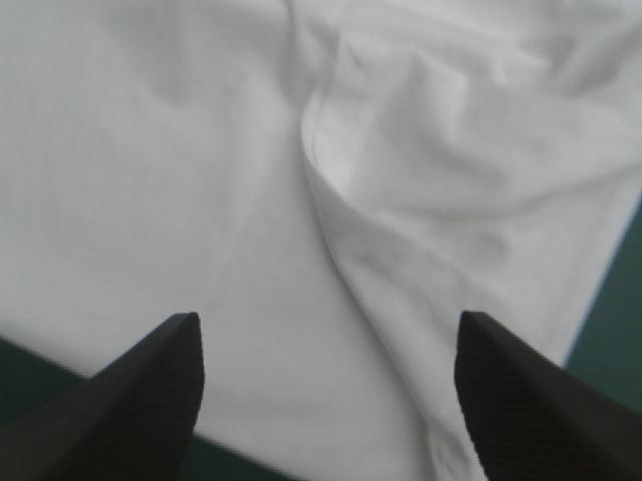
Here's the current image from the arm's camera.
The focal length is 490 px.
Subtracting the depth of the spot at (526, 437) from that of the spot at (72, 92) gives sixteen centimetres.
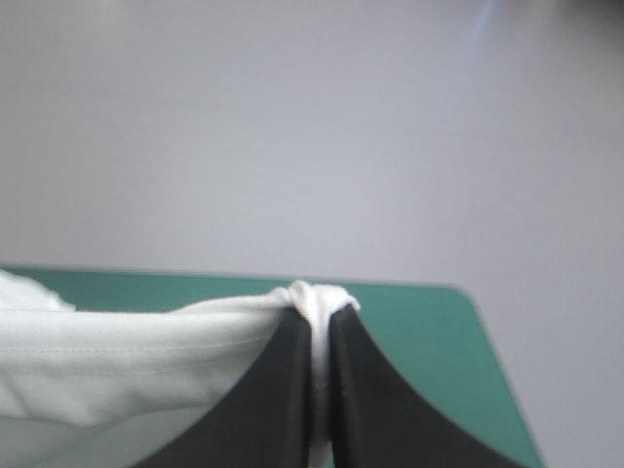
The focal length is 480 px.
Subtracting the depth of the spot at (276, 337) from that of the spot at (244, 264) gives fifty-six centimetres.
